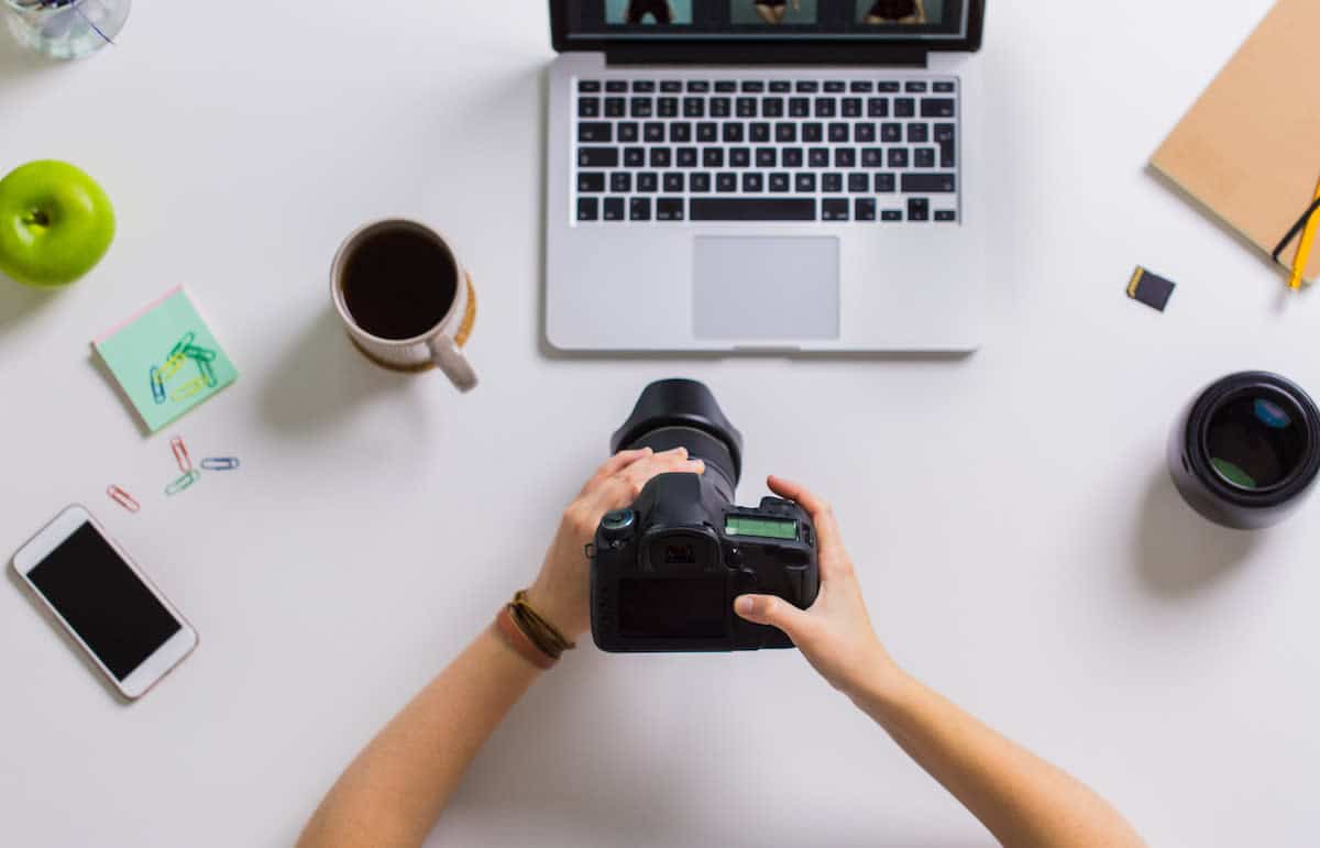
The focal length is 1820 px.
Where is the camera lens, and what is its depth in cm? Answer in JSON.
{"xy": [1255, 441], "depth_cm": 123.3}
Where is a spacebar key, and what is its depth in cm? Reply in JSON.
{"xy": [751, 209], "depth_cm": 127.4}
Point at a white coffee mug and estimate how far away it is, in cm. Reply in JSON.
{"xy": [429, 340], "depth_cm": 120.7}
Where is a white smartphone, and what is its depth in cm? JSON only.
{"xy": [105, 602], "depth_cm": 126.6}
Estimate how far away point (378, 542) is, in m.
1.270
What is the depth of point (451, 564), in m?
1.269
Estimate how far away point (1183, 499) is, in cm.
126.4
